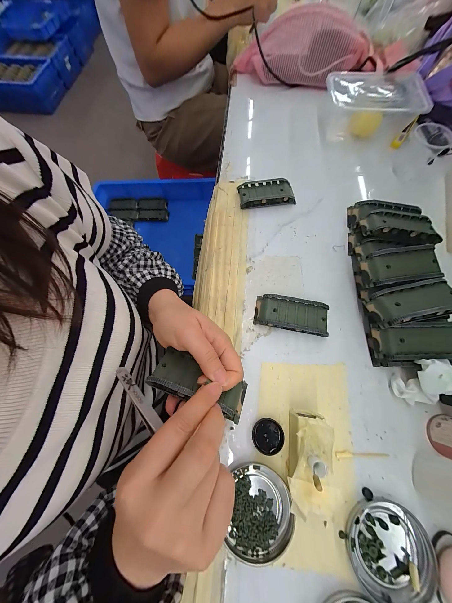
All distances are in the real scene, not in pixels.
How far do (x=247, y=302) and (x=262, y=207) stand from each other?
17.9 centimetres

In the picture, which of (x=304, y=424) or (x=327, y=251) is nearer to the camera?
(x=304, y=424)

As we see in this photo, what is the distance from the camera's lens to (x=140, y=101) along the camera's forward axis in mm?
614

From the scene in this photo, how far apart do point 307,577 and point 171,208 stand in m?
0.808

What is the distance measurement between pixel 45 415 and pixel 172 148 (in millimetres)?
903

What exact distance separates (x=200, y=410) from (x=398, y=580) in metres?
0.266

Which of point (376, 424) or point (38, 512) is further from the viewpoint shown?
point (376, 424)

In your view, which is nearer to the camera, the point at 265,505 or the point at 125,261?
the point at 265,505

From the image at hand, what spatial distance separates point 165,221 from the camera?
63.5 centimetres

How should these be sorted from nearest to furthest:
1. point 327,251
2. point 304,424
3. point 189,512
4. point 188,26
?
point 189,512
point 304,424
point 327,251
point 188,26

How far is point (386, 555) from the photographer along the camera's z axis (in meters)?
0.192

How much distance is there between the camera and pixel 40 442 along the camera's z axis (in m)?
0.141

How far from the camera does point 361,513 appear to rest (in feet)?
0.664

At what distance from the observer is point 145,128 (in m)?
0.692

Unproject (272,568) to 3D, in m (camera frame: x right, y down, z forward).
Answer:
(0.046, 0.265, 0.192)

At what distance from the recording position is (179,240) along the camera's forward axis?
2.304 ft

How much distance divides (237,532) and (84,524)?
0.486 feet

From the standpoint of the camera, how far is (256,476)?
0.217 metres

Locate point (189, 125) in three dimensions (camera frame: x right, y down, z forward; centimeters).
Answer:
(-12.2, -58.9, 64.8)

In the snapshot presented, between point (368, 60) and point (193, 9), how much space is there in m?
0.411

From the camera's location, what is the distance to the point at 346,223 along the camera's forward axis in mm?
326

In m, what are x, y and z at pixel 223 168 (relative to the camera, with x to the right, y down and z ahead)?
(-0.006, -0.256, 0.375)

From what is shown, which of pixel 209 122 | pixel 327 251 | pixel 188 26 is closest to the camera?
pixel 327 251
